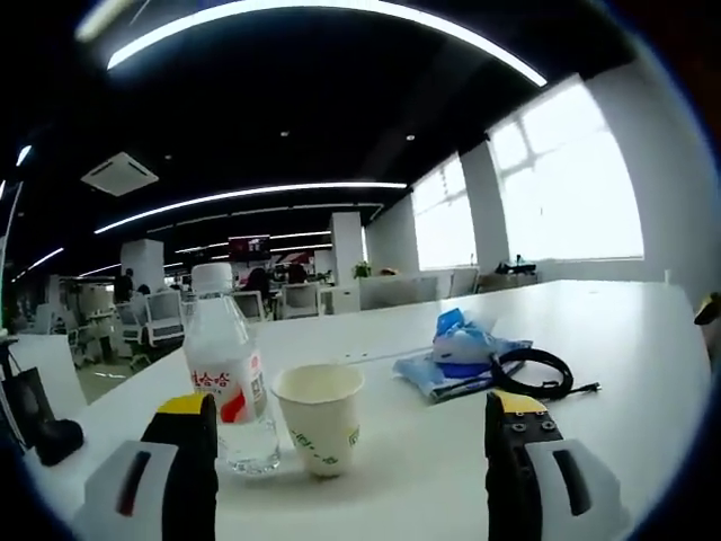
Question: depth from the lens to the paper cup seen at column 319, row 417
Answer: Around 13.5 centimetres

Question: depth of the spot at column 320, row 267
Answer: Around 576.9 centimetres

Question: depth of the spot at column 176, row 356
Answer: Around 45.8 centimetres

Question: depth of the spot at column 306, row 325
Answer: Around 83.6 centimetres

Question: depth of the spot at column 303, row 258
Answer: Around 564.7 centimetres

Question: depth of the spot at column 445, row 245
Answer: Around 405.4 centimetres

